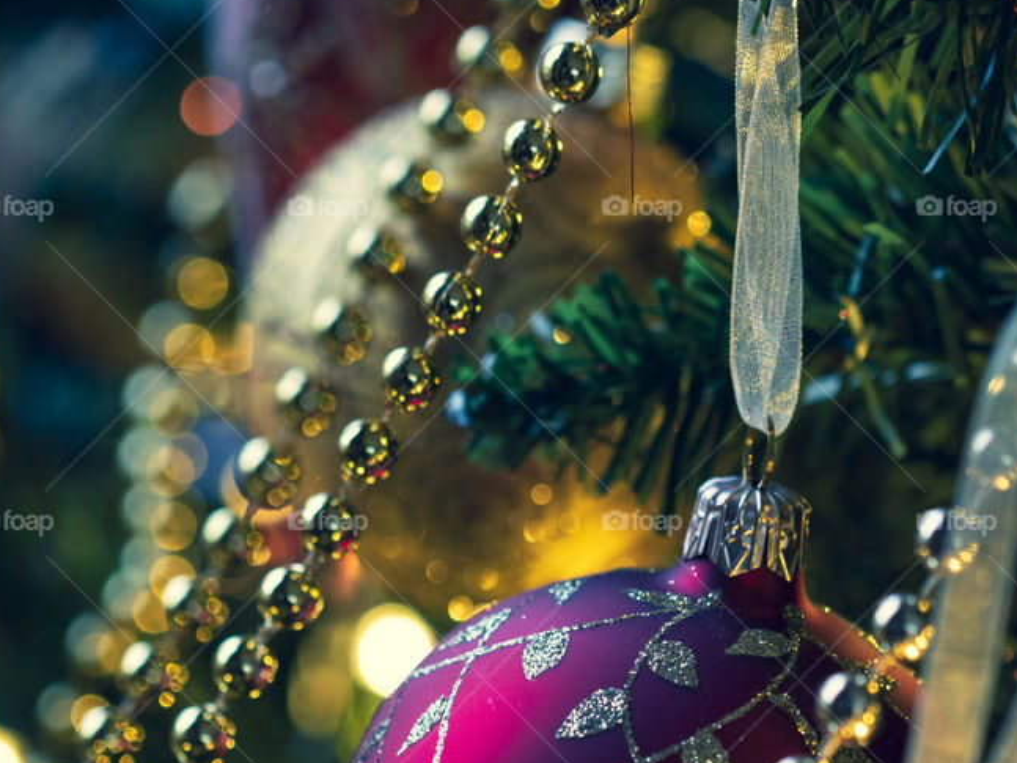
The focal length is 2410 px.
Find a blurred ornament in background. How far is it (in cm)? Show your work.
Position in the image: (547, 257)
Edge pixels: (431, 612), (480, 92)
Apparent size = √((480 − 431)² + (612 − 92)²) = 522 px
Actual size ≈ 9.5 cm
Distance from the camera = focal length × actual size ÷ apparent size = 2410 × 9.5 ÷ 522 = 43.9 cm
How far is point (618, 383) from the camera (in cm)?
37.5
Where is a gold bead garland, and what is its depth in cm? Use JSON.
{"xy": [318, 515], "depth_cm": 34.0}
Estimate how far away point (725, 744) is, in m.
0.288
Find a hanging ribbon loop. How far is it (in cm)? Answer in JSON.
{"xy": [767, 192], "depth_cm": 29.6}
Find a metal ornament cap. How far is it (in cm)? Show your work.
Position in the image: (747, 527)
Edge pixels: (690, 521), (805, 534)
Apparent size = √((805 − 690)² + (534 − 521)²) = 116 px
Actual size ≈ 1.5 cm
Distance from the camera = focal length × actual size ÷ apparent size = 2410 × 1.5 ÷ 116 = 31.2 cm
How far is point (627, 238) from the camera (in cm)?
44.2
